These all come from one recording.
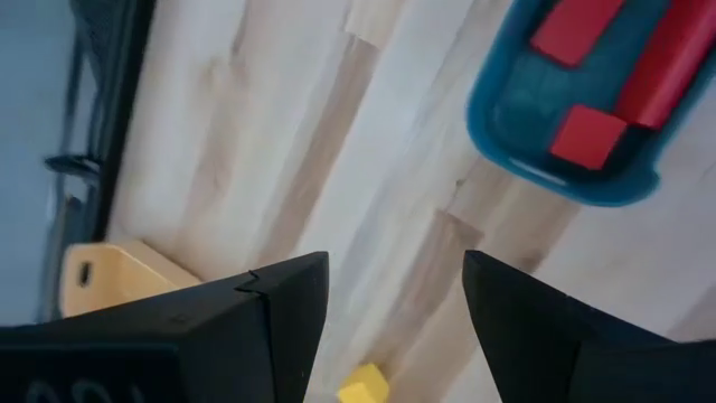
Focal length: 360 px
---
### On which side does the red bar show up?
right

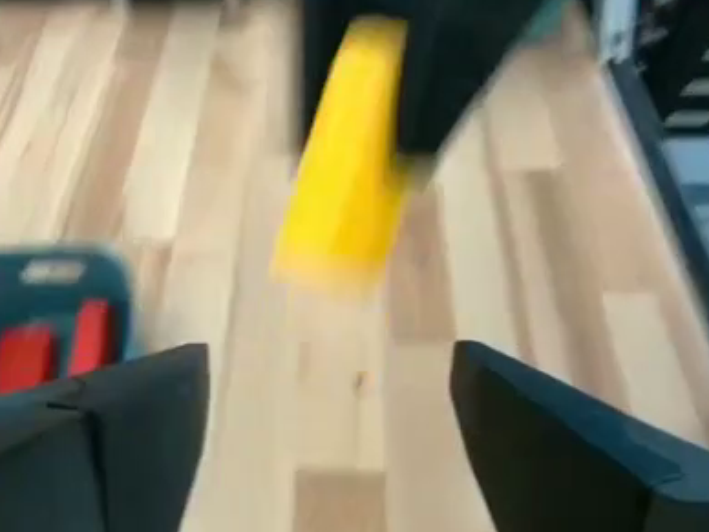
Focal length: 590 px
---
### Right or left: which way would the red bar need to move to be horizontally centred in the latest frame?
right

